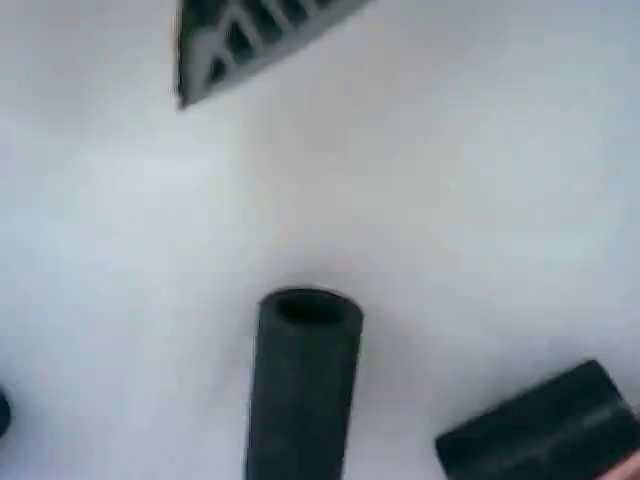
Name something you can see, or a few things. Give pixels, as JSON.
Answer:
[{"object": "open-ended sleeve", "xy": [300, 391]}]

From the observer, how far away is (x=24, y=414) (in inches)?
5.86

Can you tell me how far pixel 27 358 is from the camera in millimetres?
150
